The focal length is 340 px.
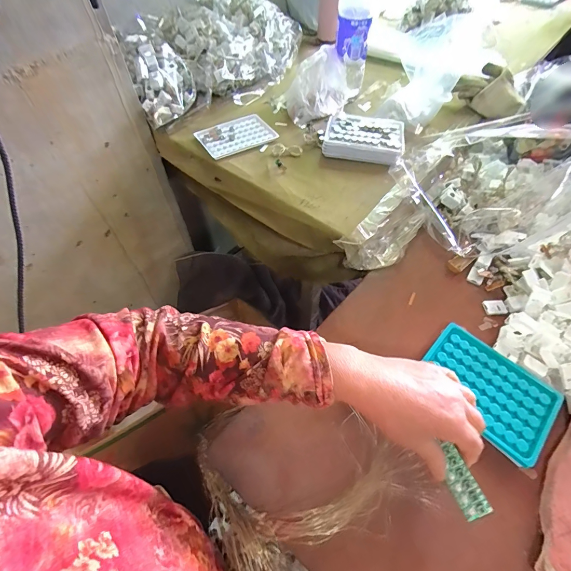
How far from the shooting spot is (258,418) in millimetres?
366

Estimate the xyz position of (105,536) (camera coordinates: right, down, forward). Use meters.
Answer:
(-0.113, 0.158, 0.213)

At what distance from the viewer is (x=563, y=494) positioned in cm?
31.2

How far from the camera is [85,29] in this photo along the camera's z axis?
509mm

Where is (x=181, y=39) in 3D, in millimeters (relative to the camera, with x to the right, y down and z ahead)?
(-215, -508, 700)

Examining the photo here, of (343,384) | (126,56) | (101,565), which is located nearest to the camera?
(101,565)

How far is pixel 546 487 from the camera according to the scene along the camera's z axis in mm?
320

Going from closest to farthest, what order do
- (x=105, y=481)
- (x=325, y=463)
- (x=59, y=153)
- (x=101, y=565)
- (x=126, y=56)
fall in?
(x=101, y=565)
(x=105, y=481)
(x=325, y=463)
(x=59, y=153)
(x=126, y=56)

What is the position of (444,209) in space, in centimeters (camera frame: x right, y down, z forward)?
(25.4, -12.0, 54.1)

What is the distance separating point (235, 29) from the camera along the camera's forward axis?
735 millimetres

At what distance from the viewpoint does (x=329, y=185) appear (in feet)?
1.78

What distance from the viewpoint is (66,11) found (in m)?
0.47

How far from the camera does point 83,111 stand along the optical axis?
55.6 cm

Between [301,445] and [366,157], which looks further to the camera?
[366,157]

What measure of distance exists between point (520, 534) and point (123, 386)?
1.214ft

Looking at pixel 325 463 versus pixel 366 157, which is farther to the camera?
pixel 366 157

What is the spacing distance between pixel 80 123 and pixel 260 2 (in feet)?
1.60

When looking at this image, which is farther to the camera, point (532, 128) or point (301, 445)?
point (532, 128)

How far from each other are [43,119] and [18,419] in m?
0.51

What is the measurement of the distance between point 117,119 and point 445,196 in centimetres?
57.4

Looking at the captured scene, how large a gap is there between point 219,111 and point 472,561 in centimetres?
76.4

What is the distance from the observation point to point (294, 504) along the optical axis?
322 mm

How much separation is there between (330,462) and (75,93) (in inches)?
25.17
